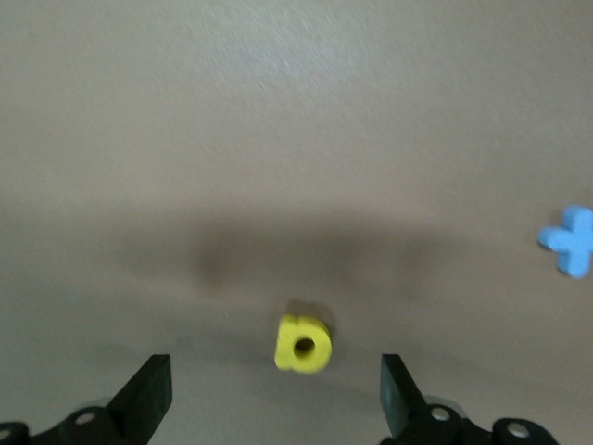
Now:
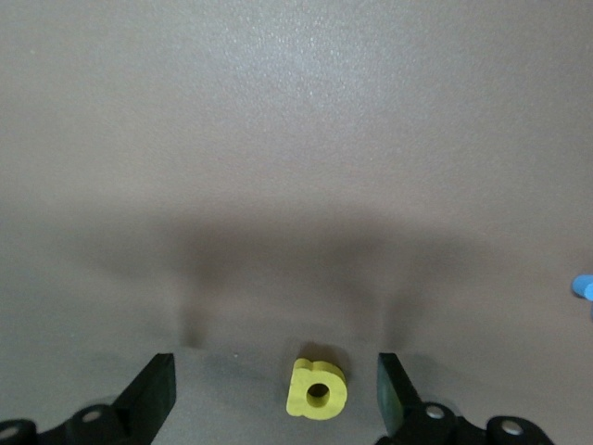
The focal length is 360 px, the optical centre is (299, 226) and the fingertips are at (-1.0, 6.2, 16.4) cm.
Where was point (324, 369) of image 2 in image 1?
[309, 323]
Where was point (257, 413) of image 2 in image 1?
[248, 367]
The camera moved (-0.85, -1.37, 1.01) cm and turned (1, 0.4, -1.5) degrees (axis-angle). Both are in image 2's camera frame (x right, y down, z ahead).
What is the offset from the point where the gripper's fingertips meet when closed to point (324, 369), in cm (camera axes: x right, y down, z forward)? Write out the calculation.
In image 1: (309, 323)
Lens distortion: small
Corrected for the turn = (309, 323) rotated by (-1, -0.4, 1.5) degrees = (304, 330)
Shift in y = 330 - 369 = -39 px
Pixels from centre = 330 - 226 = 104 px
Depth = (focal length × move down - pixels from centre × move ahead) / shift = (360 × (-1.37) - 104 × 1.01) / (-39) = (-493.2 - 105.04) / (-39) = -598.24 / (-39) = 15.3 cm
Right of the camera = (x - centre x) × depth / focal length = (324 - 299) × 15.3 / 360 = 1.1 cm
Down from the camera = (y - centre y) × depth / focal length = (369 - 226) × 15.3 / 360 = 6.1 cm
Offset = (right, down, depth) - fingertips = (1.1, 6.1, 15.3) - (-1.0, 6.2, 16.4) = (2.1, -0.1, -1.1) cm
Between the fingers? maybe
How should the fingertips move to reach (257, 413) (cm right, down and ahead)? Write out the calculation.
In image 1: (248, 367)
Lens distortion: small
Corrected for the turn = (248, 367) rotated by (-1, -0.4, 1.5) degrees = (241, 373)
Shift in y = 373 - 413 = -40 px
Pixels from centre = 373 - 226 = 147 px
Depth = (focal length × move down - pixels from centre × move ahead) / shift = (360 × (-1.37) - 147 × 1.01) / (-40) = (-493.2 - 148.47) / (-40) = -641.67 / (-40) = 16.0 cm
Right of the camera = (x - centre x) × depth / focal length = (257 - 299) × 16.0 / 360 = -1.9 cm
Down from the camera = (y - centre y) × depth / focal length = (413 - 226) × 16.0 / 360 = 8.3 cm
Offset = (right, down, depth) - fingertips = (-1.9, 8.3, 16.0) - (-1.0, 6.2, 16.4) = (-0.9, 2.1, -0.4) cm
Between the fingers? no
